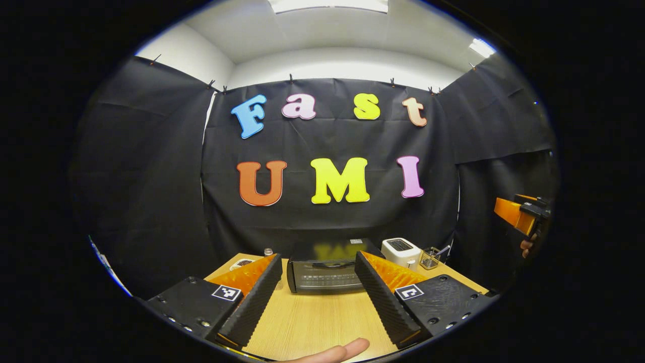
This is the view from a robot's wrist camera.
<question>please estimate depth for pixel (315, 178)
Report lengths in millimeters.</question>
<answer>890 mm</answer>
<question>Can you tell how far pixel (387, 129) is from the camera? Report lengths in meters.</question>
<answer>0.906 m</answer>
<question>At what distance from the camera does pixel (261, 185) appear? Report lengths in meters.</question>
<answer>0.889 m</answer>
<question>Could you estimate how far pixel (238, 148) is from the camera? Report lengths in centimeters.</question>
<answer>91.2 cm</answer>
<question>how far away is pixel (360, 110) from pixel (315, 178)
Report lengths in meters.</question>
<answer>0.595 m</answer>
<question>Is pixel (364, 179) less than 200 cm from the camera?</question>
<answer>yes</answer>
